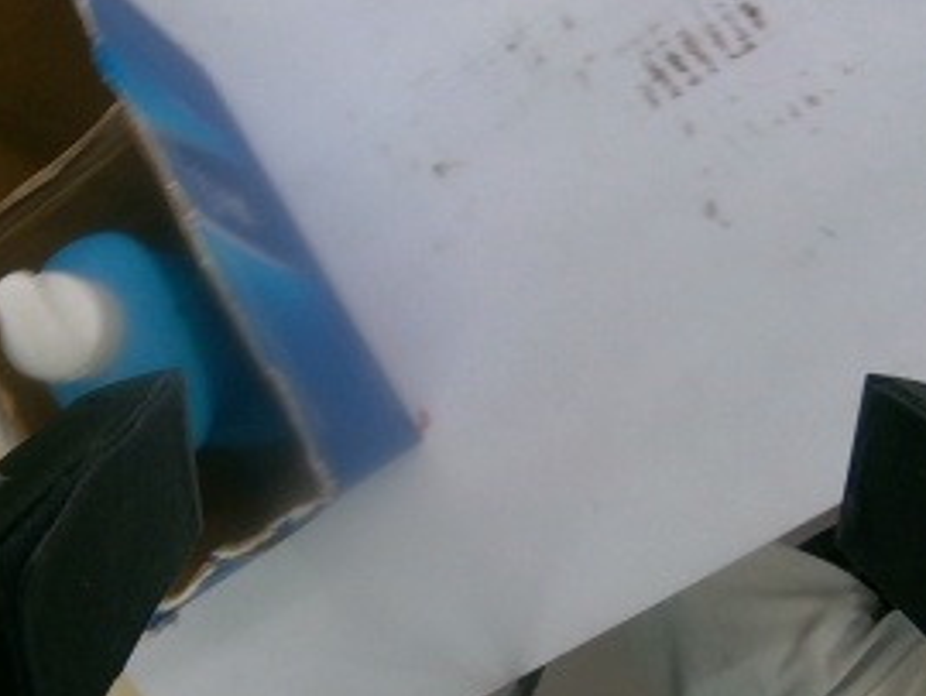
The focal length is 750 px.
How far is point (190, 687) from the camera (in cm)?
41.5
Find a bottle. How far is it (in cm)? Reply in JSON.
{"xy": [108, 320], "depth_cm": 22.9}
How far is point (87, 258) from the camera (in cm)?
24.6
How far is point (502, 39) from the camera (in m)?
0.40
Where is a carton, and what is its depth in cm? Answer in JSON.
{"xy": [39, 132], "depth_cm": 39.1}
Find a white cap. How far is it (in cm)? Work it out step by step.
Pixel: (56, 313)
Opposite edges: (56, 272), (56, 382)
Apparent size = 382 − 272 = 110 px
Real size ≈ 3.3 cm
Depth = focal length × real size ÷ apparent size = 750 × 3.3 ÷ 110 = 22.5 cm
